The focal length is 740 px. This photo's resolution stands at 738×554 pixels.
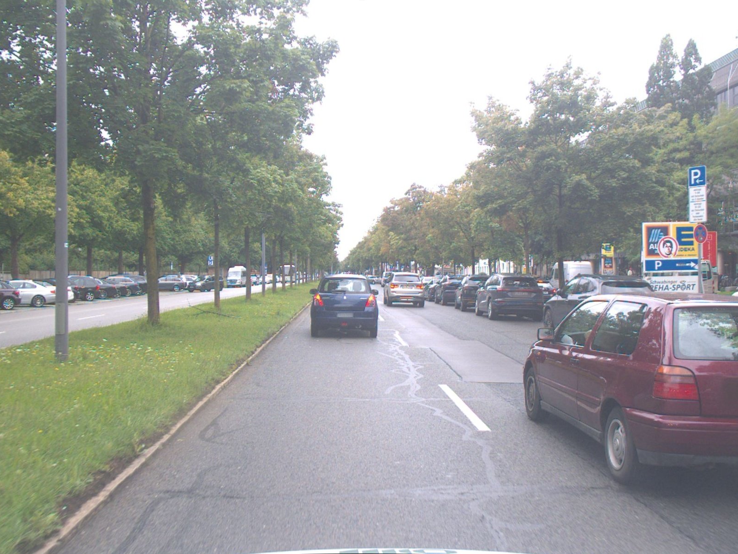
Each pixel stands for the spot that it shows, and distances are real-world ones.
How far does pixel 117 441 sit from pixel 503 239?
118ft

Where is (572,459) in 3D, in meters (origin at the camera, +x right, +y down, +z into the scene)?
(1.73, 1.48, 6.36)

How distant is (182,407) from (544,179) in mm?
19438

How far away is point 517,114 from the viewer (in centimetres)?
2748

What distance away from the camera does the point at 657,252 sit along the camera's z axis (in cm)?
2024

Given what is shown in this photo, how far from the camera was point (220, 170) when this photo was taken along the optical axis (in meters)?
20.2

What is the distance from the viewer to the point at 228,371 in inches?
417

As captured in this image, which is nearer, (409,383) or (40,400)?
(40,400)

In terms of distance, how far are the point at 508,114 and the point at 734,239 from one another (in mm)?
34740

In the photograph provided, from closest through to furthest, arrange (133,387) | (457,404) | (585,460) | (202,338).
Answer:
(585,460), (133,387), (457,404), (202,338)

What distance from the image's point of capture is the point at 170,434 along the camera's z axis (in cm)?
681

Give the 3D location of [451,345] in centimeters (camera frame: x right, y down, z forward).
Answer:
(184, 145, 1661)

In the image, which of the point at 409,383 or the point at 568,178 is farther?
the point at 568,178

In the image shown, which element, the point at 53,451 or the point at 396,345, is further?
the point at 396,345

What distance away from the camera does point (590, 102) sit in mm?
25344

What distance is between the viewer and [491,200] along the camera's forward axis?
2579 cm

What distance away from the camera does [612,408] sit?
5.88 metres

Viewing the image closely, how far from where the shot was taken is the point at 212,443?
6776 millimetres

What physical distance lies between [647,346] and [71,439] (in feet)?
15.3

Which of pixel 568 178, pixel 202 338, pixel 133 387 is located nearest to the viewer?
pixel 133 387

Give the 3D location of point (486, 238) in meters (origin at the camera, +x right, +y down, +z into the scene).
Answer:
(7.32, -2.29, 46.38)

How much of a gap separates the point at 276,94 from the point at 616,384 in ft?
37.1

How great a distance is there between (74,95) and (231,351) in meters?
5.10
